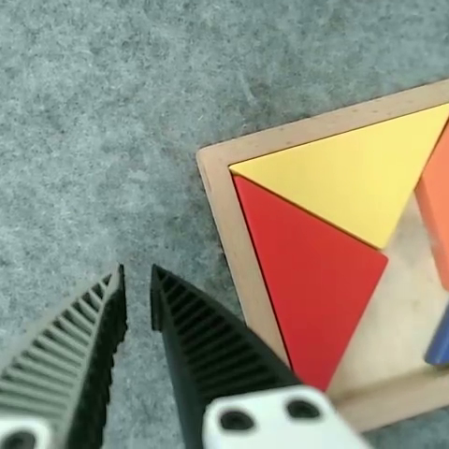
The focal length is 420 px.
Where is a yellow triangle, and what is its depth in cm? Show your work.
Pixel: (354, 178)
Endpoints: (341, 134), (372, 244)
Apparent span = √((372 - 341)² + (244 - 134)²) = 114 px
True span ≈ 4.6 cm
Distance from the camera = focal length × true span / apparent span = 420 × 4.6 / 114 = 16.9 cm
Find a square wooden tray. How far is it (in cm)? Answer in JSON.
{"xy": [383, 385], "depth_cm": 16.5}
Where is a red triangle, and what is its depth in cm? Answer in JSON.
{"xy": [320, 273], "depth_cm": 16.4}
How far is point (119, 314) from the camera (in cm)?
11.9
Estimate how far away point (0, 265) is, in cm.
16.9
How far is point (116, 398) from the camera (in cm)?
16.3
